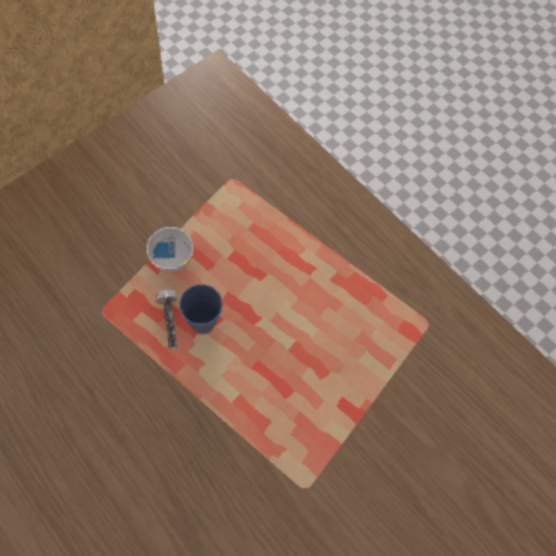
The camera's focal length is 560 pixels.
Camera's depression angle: 68°
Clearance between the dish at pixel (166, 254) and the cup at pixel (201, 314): 2.2 inches
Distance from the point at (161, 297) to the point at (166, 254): 2.9 inches
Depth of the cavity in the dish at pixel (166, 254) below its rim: 0.8 inches
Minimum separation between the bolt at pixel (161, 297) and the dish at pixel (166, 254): 1.2 inches
